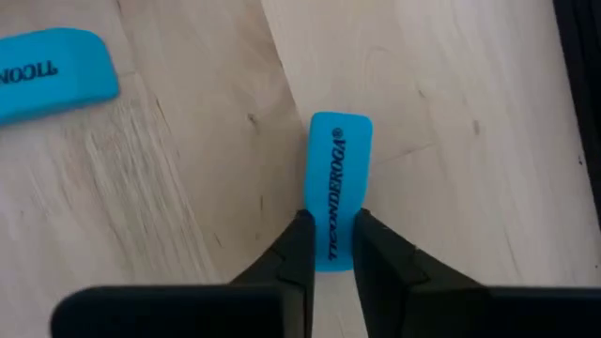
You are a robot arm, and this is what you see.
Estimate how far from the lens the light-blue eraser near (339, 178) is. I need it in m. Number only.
0.097
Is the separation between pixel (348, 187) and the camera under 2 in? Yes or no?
no
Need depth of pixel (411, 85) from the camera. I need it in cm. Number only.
11.1
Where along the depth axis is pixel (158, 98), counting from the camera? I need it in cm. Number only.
9.8
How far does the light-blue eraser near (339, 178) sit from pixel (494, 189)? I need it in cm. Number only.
7.1
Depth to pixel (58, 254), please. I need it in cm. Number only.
10.0
